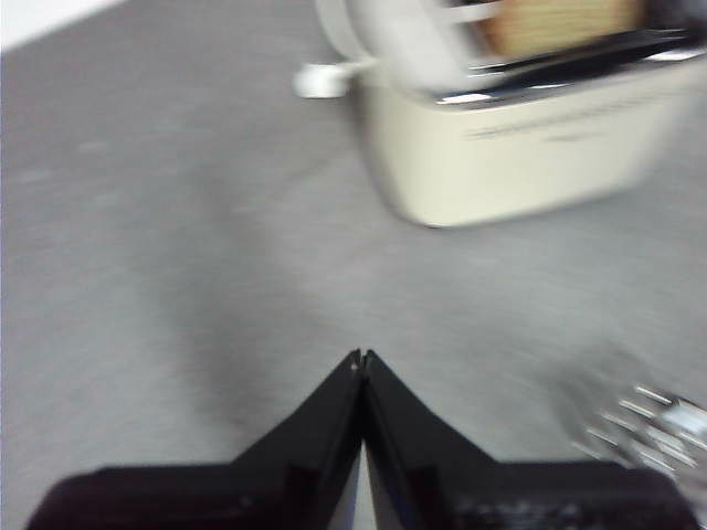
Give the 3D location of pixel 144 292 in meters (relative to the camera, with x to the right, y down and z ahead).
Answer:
(-0.197, 0.024, 0.455)

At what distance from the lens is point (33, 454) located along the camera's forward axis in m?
0.393

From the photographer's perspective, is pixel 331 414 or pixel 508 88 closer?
pixel 331 414

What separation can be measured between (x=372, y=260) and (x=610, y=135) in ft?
0.714

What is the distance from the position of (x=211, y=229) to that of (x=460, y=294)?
243 mm

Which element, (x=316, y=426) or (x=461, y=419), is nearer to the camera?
(x=316, y=426)

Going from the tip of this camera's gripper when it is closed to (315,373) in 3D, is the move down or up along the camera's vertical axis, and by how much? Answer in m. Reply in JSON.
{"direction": "down", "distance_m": 0.061}

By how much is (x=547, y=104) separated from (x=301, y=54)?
355 mm

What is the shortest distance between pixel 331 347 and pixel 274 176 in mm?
192

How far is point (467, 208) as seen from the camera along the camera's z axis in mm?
430

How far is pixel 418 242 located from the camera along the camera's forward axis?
1.559 feet

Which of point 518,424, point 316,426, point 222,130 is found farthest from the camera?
point 222,130

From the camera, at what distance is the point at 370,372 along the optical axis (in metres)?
0.114

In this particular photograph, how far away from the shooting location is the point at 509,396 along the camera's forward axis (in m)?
0.409

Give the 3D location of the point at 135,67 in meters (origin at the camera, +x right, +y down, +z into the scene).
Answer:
(-0.263, -0.230, 0.585)

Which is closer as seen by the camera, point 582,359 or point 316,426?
point 316,426

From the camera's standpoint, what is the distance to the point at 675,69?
1.094 ft

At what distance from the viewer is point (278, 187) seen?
0.505m

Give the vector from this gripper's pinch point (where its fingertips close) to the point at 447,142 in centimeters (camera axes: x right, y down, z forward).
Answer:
(6.0, -11.6, 23.1)

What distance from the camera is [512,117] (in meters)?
0.331

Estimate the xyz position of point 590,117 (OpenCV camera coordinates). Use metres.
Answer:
(0.160, -0.104, 0.352)

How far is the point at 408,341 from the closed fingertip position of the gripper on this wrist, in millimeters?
312

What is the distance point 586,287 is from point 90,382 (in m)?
0.436

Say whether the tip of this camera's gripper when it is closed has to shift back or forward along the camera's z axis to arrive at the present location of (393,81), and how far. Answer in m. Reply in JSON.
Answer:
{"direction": "forward", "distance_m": 0.240}

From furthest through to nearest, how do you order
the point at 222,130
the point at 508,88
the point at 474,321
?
the point at 222,130
the point at 474,321
the point at 508,88

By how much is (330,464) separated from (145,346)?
0.396m

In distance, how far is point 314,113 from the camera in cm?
54.9
